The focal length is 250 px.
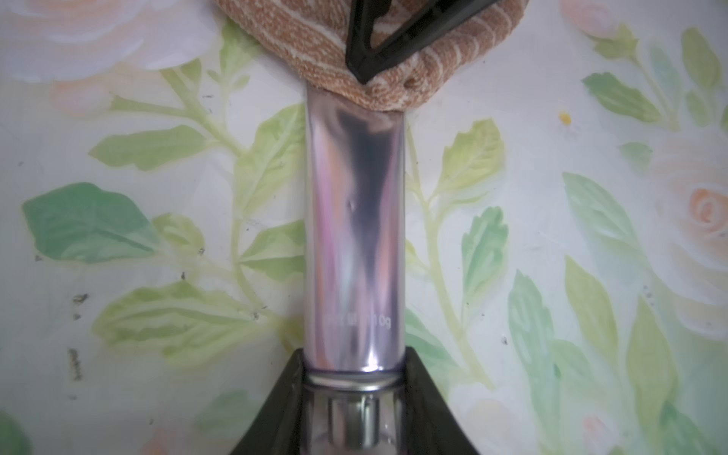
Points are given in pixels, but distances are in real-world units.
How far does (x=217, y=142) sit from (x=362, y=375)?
10.8 centimetres

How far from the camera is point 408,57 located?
11.2 cm

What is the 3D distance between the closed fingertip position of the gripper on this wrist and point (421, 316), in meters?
0.03

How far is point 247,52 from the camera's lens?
12.8 centimetres

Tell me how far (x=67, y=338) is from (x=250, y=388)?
6.8 centimetres

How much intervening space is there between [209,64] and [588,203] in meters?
0.20

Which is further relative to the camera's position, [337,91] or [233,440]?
[337,91]

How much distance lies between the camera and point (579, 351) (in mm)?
115

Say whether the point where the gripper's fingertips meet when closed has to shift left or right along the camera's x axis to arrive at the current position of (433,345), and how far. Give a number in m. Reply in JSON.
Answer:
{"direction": "right", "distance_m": 0.031}

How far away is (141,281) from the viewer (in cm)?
9.9

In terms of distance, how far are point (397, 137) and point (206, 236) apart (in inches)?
3.58

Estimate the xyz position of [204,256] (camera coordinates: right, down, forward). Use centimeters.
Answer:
(-6.2, 1.3, 10.4)

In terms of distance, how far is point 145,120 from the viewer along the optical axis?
11.4 centimetres

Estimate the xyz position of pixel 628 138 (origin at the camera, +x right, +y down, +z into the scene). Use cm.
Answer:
(15.9, -4.6, 15.0)

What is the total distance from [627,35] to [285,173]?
24.2 cm

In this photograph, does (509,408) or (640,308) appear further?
(640,308)

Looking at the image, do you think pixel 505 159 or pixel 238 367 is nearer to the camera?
pixel 238 367

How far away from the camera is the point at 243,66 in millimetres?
126

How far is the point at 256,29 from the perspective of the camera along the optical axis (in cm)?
11.6

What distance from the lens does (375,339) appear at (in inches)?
3.23

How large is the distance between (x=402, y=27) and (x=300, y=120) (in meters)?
0.06

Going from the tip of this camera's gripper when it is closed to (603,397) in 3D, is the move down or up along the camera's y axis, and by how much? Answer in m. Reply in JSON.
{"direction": "down", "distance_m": 0.022}

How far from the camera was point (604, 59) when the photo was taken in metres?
0.16

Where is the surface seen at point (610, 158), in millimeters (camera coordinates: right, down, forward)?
(143, -33, 145)

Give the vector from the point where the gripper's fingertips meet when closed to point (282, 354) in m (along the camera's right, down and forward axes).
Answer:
(-0.030, -0.002, 0.004)
